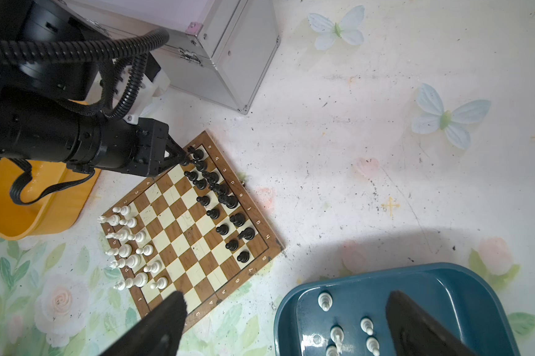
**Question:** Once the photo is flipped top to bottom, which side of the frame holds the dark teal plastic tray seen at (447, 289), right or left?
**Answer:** right

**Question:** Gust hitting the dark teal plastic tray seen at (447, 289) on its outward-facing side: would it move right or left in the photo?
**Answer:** left

